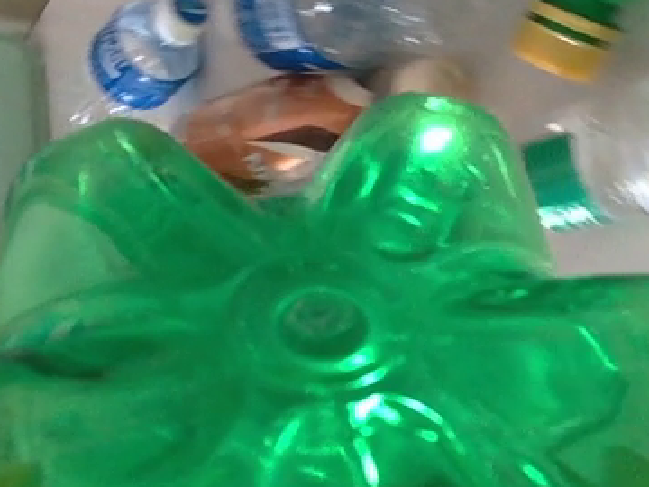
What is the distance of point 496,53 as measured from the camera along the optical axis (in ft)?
0.921

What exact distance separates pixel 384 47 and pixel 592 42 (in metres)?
0.091

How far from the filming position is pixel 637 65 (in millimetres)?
244

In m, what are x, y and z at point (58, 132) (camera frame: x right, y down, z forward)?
(-0.271, -0.113, 0.707)

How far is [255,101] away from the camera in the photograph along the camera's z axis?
334 mm

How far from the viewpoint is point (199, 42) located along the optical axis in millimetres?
458

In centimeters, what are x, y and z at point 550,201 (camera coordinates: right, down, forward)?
(7.2, -1.4, 22.7)

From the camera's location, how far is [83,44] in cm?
64.6

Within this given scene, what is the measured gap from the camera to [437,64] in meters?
0.284

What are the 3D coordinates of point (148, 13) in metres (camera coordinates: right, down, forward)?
(-0.110, -0.144, 0.435)

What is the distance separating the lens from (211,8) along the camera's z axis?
46.3 cm

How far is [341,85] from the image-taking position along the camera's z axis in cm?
31.0

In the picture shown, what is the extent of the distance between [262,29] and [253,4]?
0.038 ft

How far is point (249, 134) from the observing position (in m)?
0.333
